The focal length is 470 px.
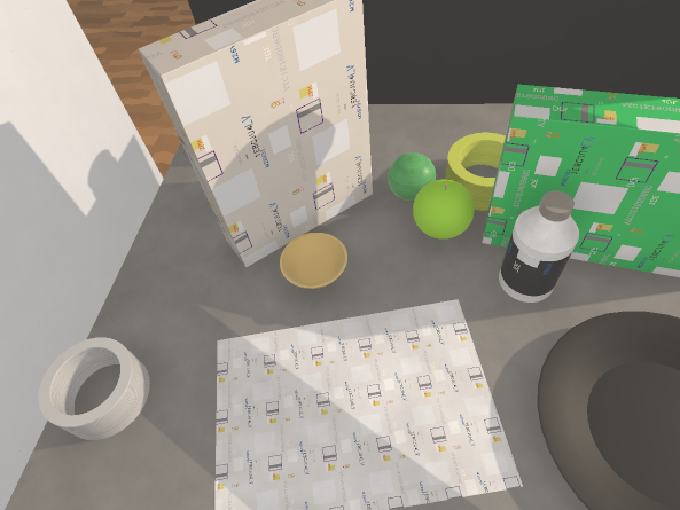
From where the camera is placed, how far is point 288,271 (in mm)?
604

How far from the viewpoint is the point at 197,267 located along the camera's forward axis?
0.640 meters

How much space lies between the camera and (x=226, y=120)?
466 millimetres

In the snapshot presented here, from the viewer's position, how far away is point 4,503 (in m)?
0.671

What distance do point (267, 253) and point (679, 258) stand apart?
495mm

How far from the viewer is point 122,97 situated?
1988 millimetres

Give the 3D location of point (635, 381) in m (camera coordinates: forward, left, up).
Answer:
(0.494, -0.308, -0.131)

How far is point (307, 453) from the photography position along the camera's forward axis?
1.590 ft

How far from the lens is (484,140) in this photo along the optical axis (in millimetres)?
668

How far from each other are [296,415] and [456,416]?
17.0 cm

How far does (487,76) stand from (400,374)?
61.7cm

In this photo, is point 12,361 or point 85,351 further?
point 12,361

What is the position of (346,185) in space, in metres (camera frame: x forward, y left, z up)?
(0.642, -0.009, 0.096)

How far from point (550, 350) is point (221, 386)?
0.364 meters

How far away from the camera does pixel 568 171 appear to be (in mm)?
490

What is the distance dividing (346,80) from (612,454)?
0.466 metres

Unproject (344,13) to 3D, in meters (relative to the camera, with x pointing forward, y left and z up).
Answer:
(0.465, -0.004, 0.240)

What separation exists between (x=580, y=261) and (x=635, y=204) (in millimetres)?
111

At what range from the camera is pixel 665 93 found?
860mm
